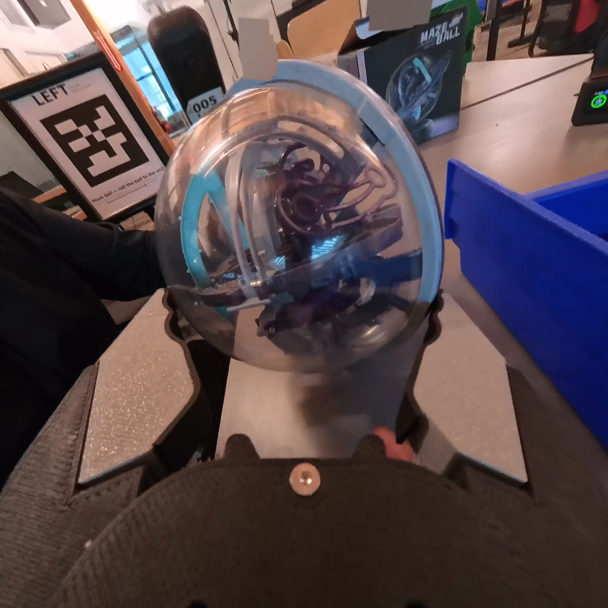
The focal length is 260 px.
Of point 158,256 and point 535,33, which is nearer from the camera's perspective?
point 158,256

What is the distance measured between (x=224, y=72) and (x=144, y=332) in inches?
268.78

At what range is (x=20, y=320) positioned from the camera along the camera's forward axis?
0.276 m

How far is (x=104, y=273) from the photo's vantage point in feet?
1.344

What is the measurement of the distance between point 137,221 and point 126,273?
3747 millimetres

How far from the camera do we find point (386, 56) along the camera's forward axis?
1.336ft

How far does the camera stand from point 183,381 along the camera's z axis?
0.074 metres

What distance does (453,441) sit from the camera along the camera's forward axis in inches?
2.37

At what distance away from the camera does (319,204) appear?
0.337ft

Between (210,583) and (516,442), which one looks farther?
(516,442)

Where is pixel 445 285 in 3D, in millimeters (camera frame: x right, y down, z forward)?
(128, -16, 230)

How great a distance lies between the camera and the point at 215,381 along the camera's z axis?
0.386 m

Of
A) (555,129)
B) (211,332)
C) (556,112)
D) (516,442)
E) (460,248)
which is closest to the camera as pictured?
(516,442)

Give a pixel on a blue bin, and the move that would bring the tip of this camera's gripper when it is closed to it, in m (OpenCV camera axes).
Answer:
[526, 250], offset (0.114, -0.013, -0.023)

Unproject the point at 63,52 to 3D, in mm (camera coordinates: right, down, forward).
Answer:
(-4175, -4362, 4422)

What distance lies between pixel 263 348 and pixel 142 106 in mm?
5570

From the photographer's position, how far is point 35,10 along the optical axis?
3.918m

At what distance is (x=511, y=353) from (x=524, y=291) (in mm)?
50

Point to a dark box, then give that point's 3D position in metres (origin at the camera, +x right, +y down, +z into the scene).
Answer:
(424, 82), at (0.206, -0.378, 0.435)
